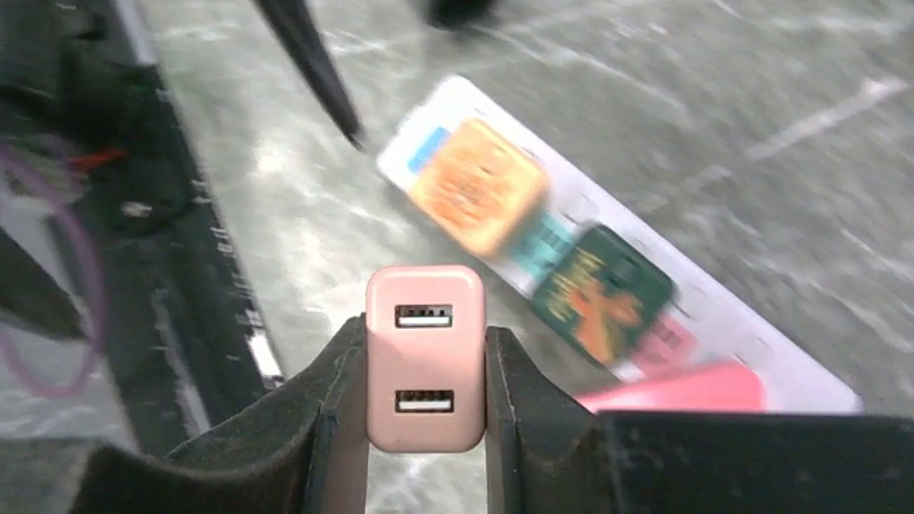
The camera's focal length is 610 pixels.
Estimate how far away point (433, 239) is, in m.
0.405
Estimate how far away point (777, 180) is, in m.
0.372
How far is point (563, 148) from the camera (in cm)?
39.5
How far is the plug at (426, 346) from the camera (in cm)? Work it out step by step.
Real size ≈ 3.9 cm
Opposite edges: (426, 267), (426, 451)
Size in pixels = 451 − 267 = 184 px
Distance = focal length × real size ÷ size in pixels = 610 × 3.9 ÷ 184 = 12.9 cm
